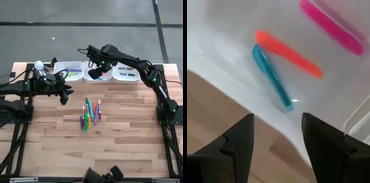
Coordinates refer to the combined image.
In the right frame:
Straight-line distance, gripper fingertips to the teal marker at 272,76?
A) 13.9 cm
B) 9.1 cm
B
